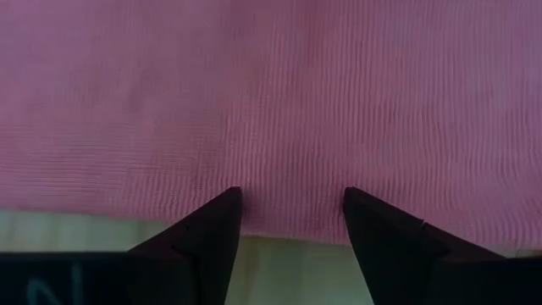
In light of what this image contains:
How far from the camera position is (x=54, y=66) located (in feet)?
0.399

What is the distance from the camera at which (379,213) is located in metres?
0.081

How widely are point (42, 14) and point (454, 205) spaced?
19.9 centimetres

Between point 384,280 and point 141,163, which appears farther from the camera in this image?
point 141,163

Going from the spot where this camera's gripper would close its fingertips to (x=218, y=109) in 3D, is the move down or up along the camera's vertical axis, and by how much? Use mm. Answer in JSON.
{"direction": "up", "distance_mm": 39}

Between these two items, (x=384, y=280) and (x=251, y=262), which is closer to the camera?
(x=384, y=280)

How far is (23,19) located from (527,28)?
0.225 meters

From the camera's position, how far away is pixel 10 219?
11.5 cm

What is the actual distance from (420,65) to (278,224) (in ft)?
0.300

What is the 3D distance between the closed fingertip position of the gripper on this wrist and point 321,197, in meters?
0.010

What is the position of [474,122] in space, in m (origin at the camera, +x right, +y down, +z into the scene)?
(0.085, -0.014, 0.115)

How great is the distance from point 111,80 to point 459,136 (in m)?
0.152

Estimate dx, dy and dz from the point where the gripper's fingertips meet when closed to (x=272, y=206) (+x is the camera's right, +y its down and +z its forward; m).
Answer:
(-0.011, 0.002, 0.003)

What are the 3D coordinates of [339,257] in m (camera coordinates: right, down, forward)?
(0.026, 0.041, 0.110)

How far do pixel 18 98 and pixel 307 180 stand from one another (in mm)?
132

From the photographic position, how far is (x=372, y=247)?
8.4cm

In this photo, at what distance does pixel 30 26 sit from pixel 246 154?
0.378 feet

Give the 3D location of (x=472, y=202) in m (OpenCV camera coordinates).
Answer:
(0.082, 0.020, 0.112)

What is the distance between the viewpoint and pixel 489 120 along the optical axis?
115 mm

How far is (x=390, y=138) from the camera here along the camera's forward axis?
0.115 metres

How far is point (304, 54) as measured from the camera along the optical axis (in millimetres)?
120

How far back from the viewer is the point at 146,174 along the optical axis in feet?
0.378

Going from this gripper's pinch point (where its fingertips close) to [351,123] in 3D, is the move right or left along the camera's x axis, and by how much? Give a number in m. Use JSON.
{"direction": "right", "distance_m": 0.023}

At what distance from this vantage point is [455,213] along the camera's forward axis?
0.364 feet
